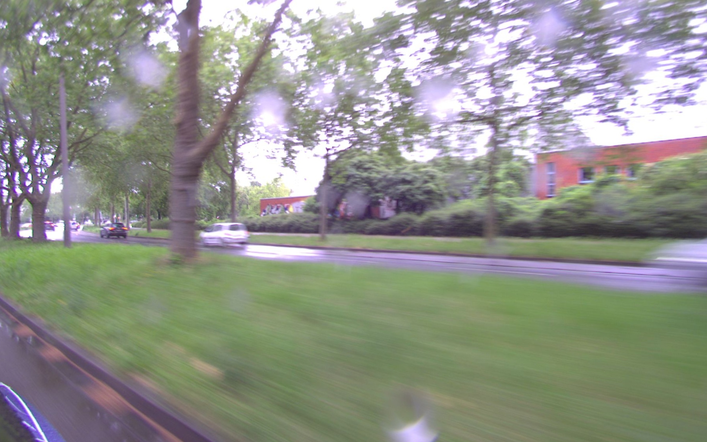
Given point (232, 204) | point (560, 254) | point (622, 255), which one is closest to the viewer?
point (622, 255)

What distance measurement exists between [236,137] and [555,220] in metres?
23.0

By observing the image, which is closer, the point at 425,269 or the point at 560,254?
the point at 425,269

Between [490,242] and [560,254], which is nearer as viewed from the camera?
[560,254]

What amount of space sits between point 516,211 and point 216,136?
19.9 m

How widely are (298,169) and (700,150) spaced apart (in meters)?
26.2

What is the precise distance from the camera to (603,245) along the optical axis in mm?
14185

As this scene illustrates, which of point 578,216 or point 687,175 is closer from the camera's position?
point 578,216

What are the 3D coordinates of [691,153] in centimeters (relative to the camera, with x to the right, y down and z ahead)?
(1886, -368, 2253)

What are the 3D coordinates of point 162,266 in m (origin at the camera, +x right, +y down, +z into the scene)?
(-3.93, 0.90, 7.92)

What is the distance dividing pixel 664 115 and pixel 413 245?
11.4 m

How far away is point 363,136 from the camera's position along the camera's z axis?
23750 millimetres

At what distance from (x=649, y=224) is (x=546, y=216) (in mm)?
4452

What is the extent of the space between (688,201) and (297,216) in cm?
2778

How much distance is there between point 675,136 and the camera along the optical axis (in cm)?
2752

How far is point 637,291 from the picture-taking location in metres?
5.48

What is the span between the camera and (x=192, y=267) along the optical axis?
7795 mm

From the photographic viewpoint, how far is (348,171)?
32549 mm

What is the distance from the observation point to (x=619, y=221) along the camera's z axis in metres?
19.5

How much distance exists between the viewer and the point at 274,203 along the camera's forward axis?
4983 centimetres

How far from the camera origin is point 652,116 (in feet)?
55.8

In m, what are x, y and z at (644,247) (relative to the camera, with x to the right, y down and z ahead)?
(9.93, 0.89, 13.68)

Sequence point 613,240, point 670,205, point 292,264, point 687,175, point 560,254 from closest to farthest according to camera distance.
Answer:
point 292,264, point 560,254, point 613,240, point 670,205, point 687,175
